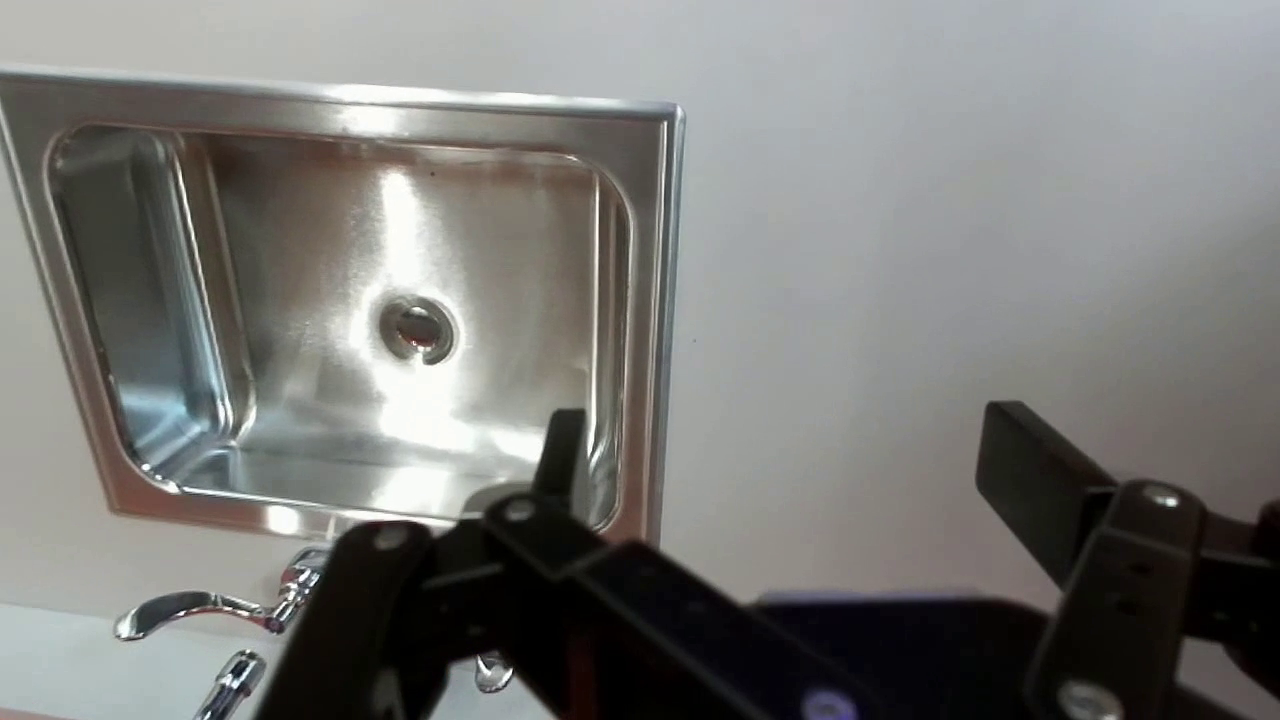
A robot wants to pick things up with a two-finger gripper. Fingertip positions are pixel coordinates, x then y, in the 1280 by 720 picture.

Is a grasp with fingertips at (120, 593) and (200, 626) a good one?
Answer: Yes

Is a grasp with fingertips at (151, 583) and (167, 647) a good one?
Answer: No

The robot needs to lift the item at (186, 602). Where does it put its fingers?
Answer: [[241, 622], [245, 573]]

